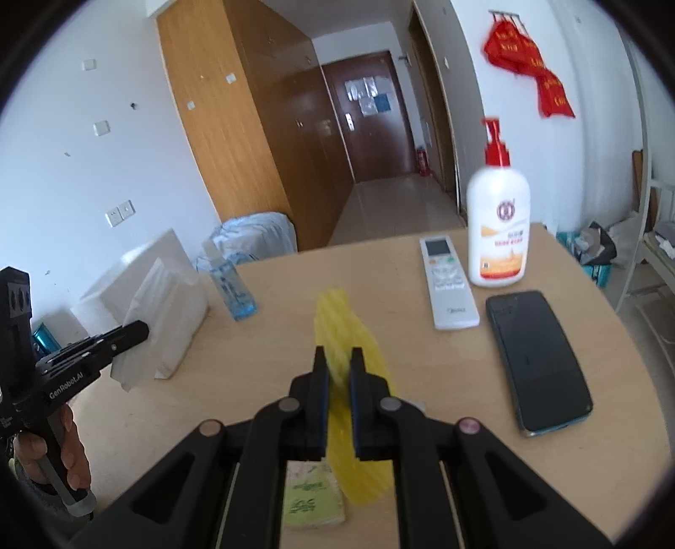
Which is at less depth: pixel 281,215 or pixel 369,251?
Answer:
pixel 369,251
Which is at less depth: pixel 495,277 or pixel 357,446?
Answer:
pixel 357,446
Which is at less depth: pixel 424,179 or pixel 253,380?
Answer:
pixel 253,380
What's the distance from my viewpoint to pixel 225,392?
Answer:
26.3 centimeters
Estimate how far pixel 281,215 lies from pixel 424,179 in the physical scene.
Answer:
250.8 centimeters
